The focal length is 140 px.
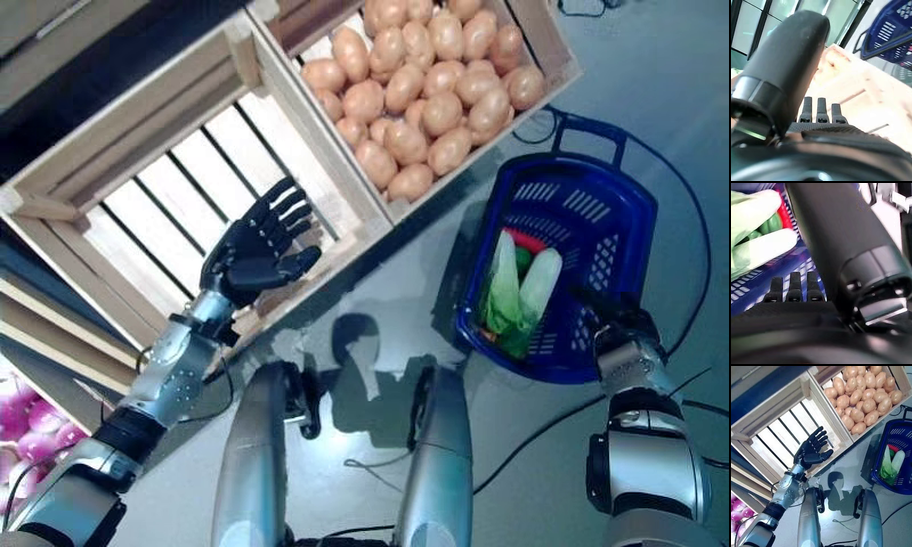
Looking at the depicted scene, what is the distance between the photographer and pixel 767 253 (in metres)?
0.356

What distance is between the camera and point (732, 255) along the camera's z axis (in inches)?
12.19

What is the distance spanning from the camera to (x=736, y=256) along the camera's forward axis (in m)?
0.314

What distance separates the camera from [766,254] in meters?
0.354

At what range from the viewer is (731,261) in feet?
1.014

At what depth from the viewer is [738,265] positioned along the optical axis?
318 millimetres
